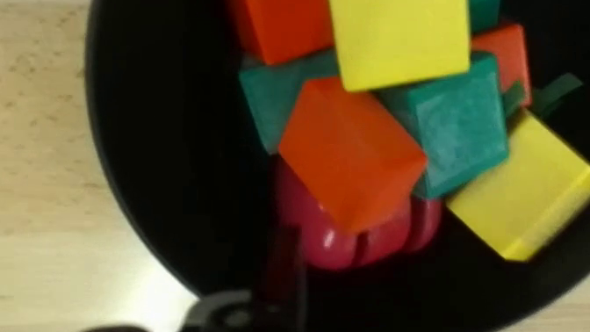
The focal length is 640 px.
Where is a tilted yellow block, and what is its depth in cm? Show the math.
Position in the image: (523, 185)
Endpoints: (484, 241), (566, 144)
Size in the image = √((566 - 484)² + (241 - 144)²) = 127 px
True size ≈ 4.0 cm
Depth = focal length · true size / size in the image = 640 · 4.0 / 127 = 20.2 cm
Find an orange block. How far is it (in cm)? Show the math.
Position in the image: (348, 155)
Endpoints: (296, 100), (399, 210)
Size in the image = √((399 - 296)² + (210 - 100)²) = 151 px
True size ≈ 4.2 cm
Depth = focal length · true size / size in the image = 640 · 4.2 / 151 = 17.8 cm
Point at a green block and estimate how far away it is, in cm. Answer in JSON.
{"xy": [463, 125], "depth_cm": 18.3}
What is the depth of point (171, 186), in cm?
19.9
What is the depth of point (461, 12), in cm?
16.2
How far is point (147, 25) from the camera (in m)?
0.180
